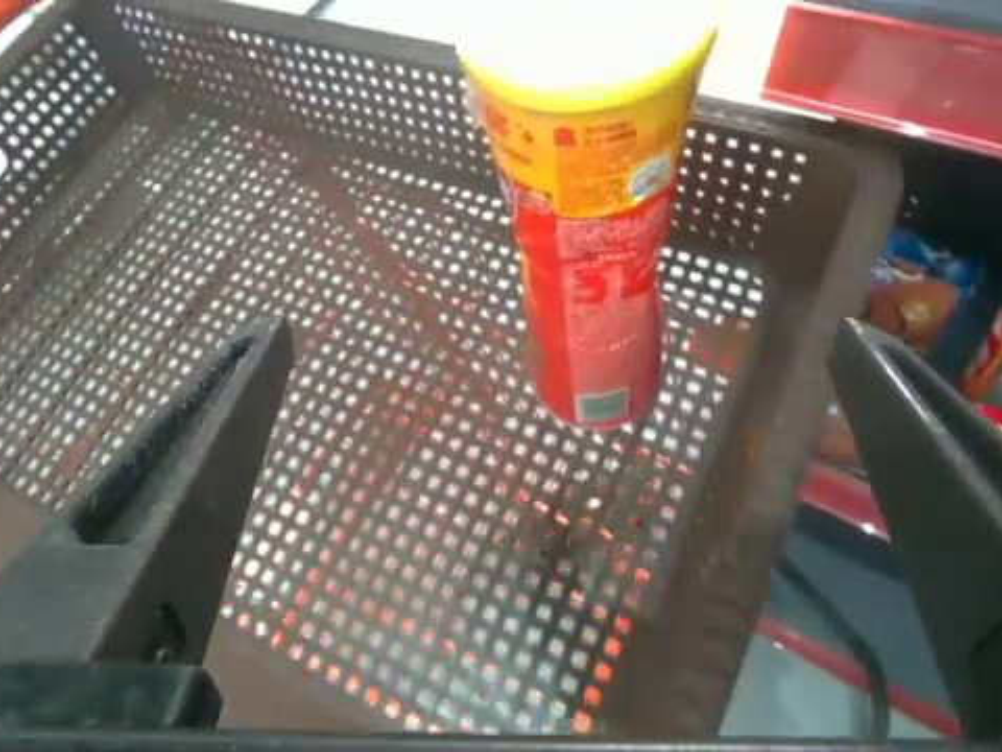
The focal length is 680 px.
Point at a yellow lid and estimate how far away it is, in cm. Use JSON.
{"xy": [566, 55], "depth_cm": 14.8}
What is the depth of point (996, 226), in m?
0.54
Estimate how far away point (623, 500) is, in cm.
33.3
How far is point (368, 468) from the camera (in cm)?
35.7
